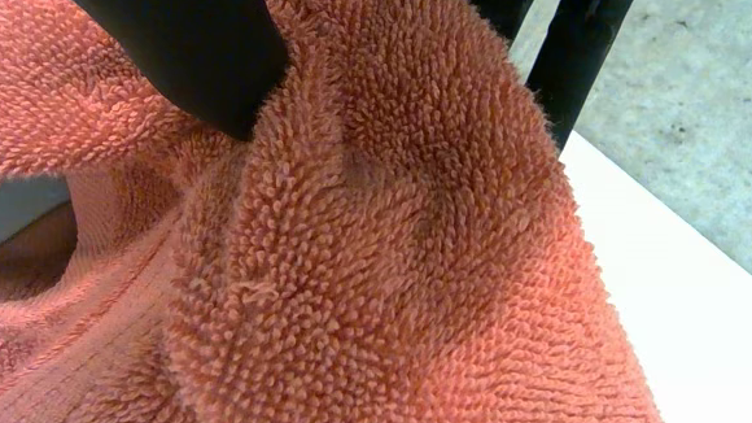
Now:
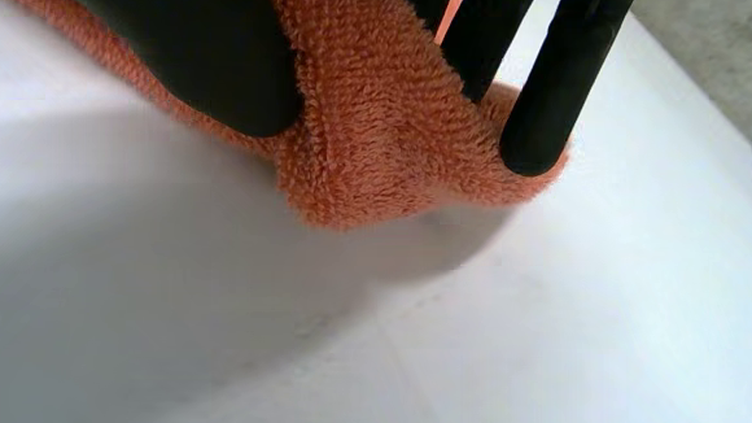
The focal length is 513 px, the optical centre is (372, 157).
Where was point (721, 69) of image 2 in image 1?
[659, 170]
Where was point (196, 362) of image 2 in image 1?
out of view
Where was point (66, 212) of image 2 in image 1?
out of view
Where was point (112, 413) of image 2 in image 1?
out of view
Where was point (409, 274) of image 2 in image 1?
out of view
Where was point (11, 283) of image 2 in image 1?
out of view
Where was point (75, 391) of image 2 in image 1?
out of view
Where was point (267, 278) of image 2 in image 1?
out of view
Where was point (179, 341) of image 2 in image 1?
out of view
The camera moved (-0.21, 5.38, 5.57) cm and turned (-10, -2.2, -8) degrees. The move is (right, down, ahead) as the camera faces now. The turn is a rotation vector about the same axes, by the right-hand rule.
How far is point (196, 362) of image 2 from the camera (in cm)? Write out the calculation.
In image 1: out of view, so can't triangulate
Depth by eye ≈ 10.4 cm
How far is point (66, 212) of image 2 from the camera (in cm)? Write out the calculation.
In image 1: out of view, so can't triangulate
Depth by eye ≈ 10.8 cm
